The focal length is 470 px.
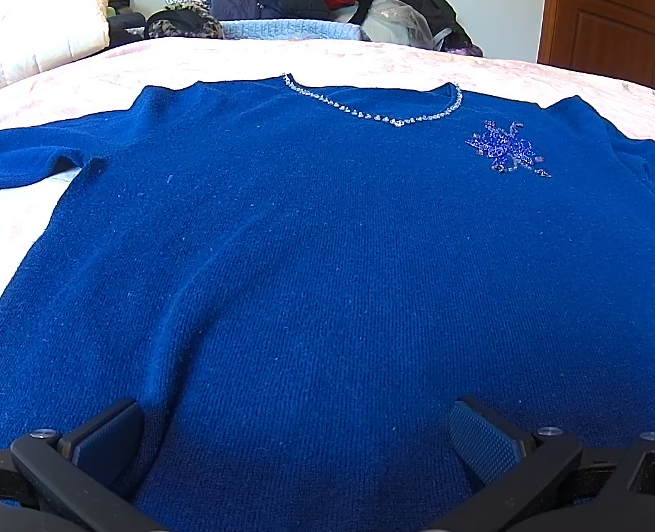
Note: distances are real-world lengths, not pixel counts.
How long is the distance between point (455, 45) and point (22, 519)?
2282 millimetres

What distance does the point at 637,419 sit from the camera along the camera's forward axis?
0.469 ft

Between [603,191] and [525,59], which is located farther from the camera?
[525,59]

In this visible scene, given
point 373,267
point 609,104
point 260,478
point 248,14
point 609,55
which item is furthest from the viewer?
point 609,55

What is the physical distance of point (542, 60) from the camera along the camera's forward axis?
7.010 feet

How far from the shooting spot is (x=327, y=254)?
0.721 feet

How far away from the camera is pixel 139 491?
11.9 cm

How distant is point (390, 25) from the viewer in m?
1.789

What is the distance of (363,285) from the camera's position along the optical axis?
0.203 metres

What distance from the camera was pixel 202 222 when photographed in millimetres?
241

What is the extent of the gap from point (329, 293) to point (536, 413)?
9.6 centimetres

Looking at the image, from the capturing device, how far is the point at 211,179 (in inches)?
11.09

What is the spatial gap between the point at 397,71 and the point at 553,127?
0.241m

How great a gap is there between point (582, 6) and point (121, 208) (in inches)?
100.50

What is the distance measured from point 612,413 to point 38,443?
7.12 inches

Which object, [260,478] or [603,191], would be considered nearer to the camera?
[260,478]

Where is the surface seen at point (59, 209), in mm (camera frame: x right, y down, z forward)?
(-162, -36, 252)

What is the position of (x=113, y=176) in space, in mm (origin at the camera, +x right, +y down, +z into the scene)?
(-140, -61, 286)

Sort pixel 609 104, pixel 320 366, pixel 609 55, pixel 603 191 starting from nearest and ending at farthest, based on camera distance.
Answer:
1. pixel 320 366
2. pixel 603 191
3. pixel 609 104
4. pixel 609 55

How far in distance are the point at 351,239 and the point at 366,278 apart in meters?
0.032

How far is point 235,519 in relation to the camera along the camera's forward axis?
116mm

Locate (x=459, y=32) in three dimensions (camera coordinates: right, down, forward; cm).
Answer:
(62.7, -110.0, 197.0)

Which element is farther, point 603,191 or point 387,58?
point 387,58
